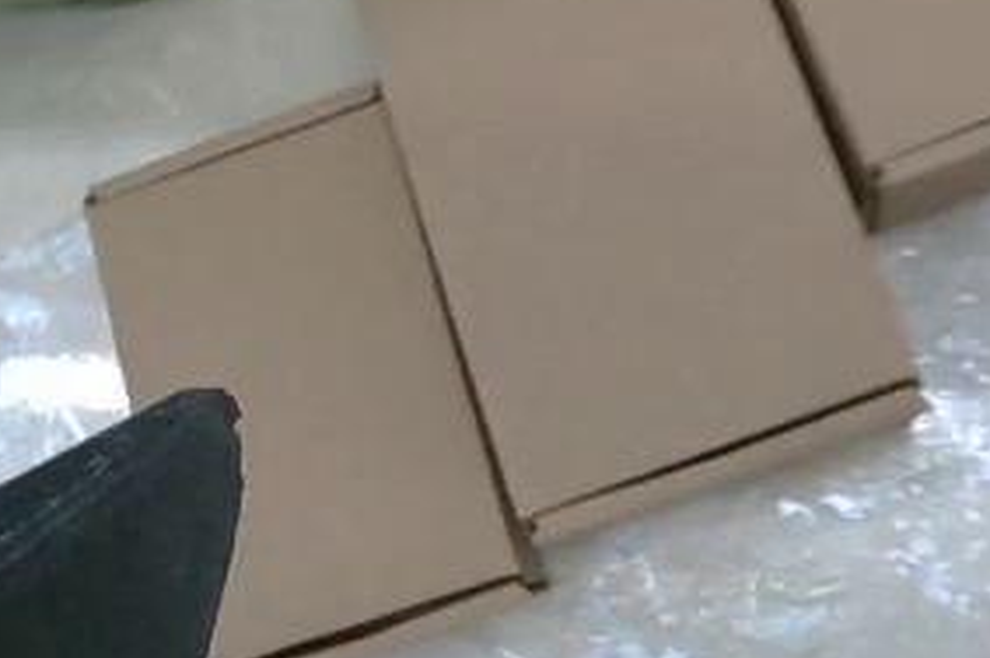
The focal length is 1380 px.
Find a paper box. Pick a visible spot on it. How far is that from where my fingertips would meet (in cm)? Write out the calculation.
Where the fingertips would meet: pixel (630, 414), depth ~ 14.9 cm
Paper box: pixel (673, 313), depth ~ 30.3 cm
Ahead = object depth - fingertip depth = 30.3 - 14.9 = 15.4 cm
Right of the fingertips ~ 0.8 cm
Down from the fingertips ~ -0.4 cm
Straight-line distance = sqrt(ahead**2 + right**2 + down**2) = sqrt(15.4**2 + 0.8**2 + (-0.4)**2) = 15.4 cm
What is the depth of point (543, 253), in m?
0.310
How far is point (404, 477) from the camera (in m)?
0.324
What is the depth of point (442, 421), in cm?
32.4
